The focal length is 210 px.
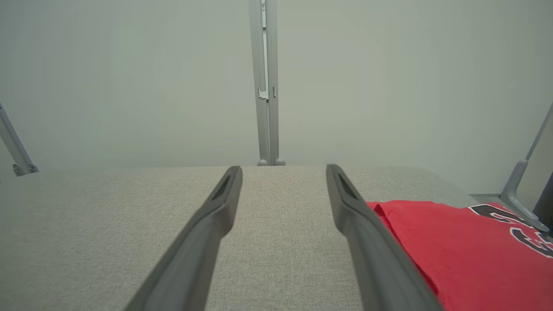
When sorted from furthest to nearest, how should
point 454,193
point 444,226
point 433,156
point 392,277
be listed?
point 433,156 > point 454,193 > point 444,226 > point 392,277

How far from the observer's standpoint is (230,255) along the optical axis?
26.5 centimetres

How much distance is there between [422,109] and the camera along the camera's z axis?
71.9 centimetres

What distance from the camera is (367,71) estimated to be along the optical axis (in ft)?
2.22

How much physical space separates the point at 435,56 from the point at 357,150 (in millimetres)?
381

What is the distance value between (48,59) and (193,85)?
0.50 metres

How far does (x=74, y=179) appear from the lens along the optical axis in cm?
45.4

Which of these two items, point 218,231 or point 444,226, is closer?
point 218,231

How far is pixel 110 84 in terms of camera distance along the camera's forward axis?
69.9 cm

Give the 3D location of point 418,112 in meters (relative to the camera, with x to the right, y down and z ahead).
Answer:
(0.490, -0.143, 0.723)

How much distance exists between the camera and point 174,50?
25.82 inches

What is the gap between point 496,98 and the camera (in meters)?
0.69

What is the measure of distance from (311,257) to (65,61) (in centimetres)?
95.2

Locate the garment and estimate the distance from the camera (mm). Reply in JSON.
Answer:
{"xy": [466, 246], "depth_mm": 202}

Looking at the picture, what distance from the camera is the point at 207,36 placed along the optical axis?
2.100 feet

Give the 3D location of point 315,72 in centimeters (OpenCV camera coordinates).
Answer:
(12.7, -26.4, 68.4)

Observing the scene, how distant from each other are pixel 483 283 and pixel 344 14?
2.255 ft

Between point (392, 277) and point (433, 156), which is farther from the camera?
point (433, 156)
